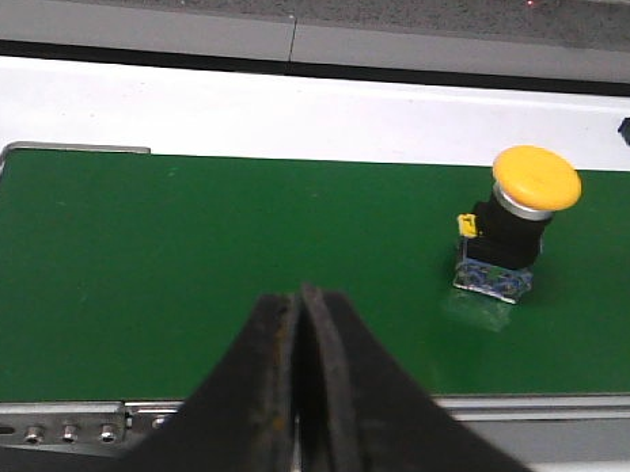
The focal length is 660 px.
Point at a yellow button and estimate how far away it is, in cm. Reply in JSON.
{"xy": [536, 178], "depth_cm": 29.7}
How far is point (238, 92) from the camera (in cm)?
53.9
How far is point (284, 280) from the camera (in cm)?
32.6
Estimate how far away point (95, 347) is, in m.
0.287
